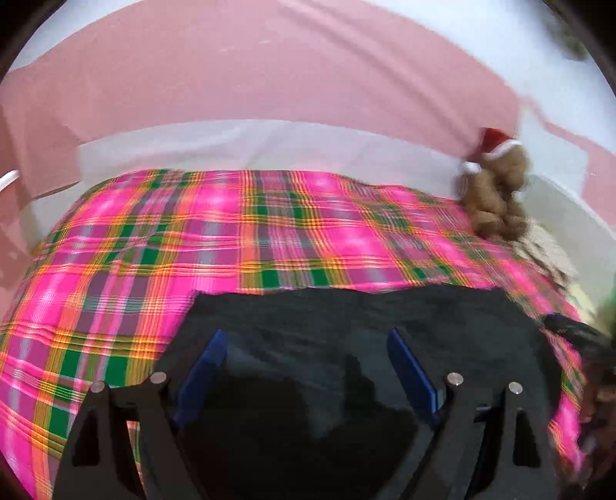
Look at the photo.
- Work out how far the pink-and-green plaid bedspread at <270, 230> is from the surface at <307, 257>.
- Around 93 millimeters
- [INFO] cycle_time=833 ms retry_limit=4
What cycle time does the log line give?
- The log line gives a cycle time of 833 ms.
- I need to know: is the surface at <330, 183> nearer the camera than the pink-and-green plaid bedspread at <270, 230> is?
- No
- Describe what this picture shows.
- A gripper reaches over a bed with a bright plaid cover, where a black piece of cloth is spread out and a brown teddy bear sits toward the back.
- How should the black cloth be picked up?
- Pinch an edge and lift gently
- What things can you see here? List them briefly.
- Plaid bedspread, black cloth, teddy bear, headboard, gripper jaws
